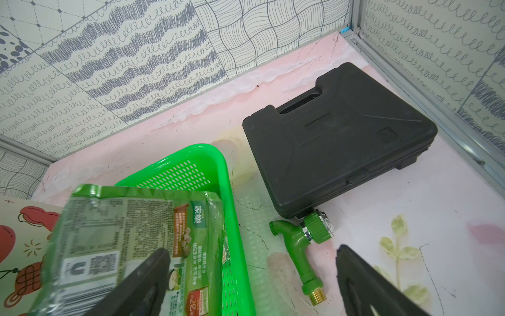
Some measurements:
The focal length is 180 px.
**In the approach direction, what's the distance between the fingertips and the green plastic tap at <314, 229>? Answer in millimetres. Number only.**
107

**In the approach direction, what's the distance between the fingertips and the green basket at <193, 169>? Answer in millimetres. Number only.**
219

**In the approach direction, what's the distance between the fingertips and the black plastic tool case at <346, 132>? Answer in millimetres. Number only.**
182

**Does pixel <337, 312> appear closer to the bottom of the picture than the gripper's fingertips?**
Yes

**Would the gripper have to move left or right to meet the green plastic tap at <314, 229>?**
right

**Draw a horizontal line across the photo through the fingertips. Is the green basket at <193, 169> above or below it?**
Above

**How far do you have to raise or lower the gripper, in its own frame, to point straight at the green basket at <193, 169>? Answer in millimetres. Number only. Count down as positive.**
+82

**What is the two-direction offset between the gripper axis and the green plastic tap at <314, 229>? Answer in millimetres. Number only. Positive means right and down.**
(+85, +101)

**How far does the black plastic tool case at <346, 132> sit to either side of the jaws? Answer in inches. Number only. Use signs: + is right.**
+5.4

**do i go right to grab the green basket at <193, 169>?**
No

